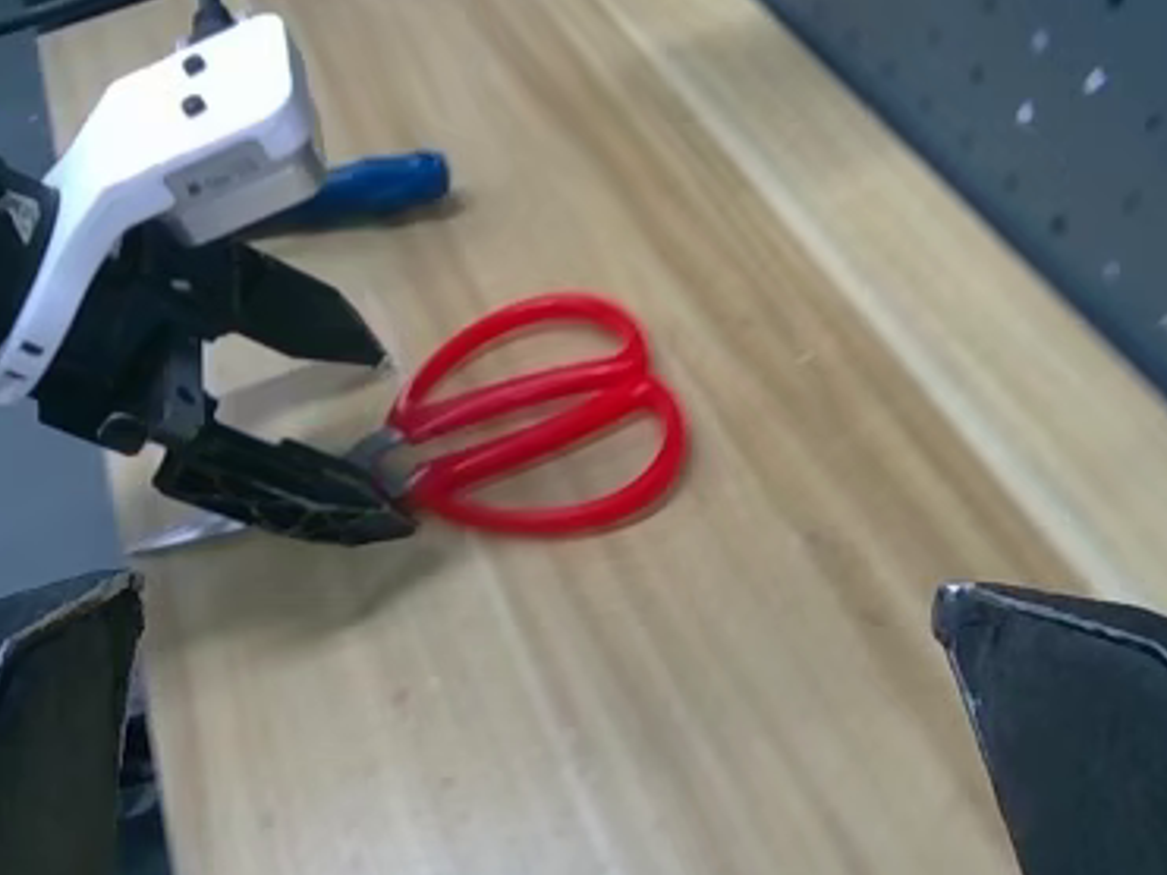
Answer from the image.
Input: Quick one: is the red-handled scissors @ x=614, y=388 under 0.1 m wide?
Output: yes
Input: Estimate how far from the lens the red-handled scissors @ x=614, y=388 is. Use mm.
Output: The depth is 350 mm.
